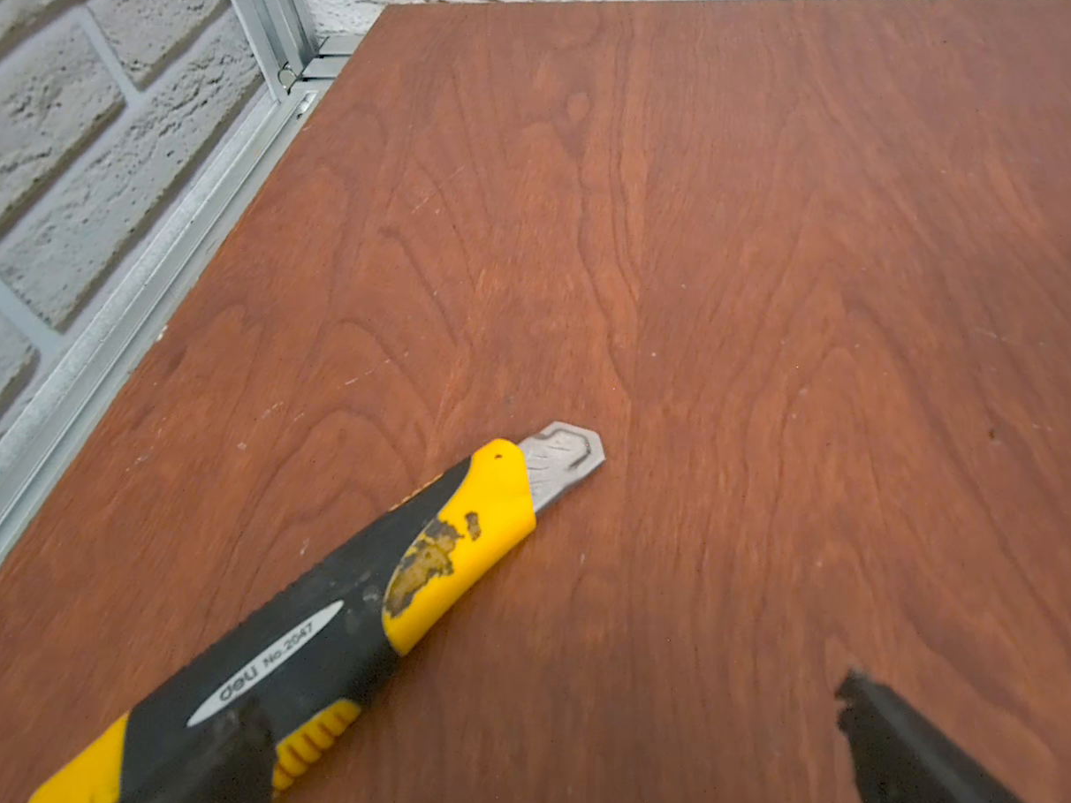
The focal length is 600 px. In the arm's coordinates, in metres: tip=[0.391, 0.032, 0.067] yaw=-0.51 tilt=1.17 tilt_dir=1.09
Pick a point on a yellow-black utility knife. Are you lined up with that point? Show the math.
Yellow-black utility knife: pixel (310, 654)
Where the gripper would land, going straight down: (584, 770)
Offset right in the image: about -0.062 m
Offset up in the image: about 0.019 m
Image right, in the arm's axes = (cos(yaw), sin(yaw)) = (cos(-0.51), sin(-0.51)) = (0.873, -0.488)
Image up, in the arm's axes = (-sin(yaw), cos(yaw)) = (0.488, 0.873)
Move = offset right * image right + offset up * image up = -0.062 * (0.873, -0.488) + 0.019 * (0.488, 0.873) = (-0.045, 0.047) m
Goal = tip + move = (0.391, 0.032) + (-0.045, 0.047) = (0.346, 0.079) m
Distance to move = sqrt((-0.045)^2 + 0.047^2) = 0.065 m
Lined up (within 0.02 m)? 0.065 >= 0.02, so no
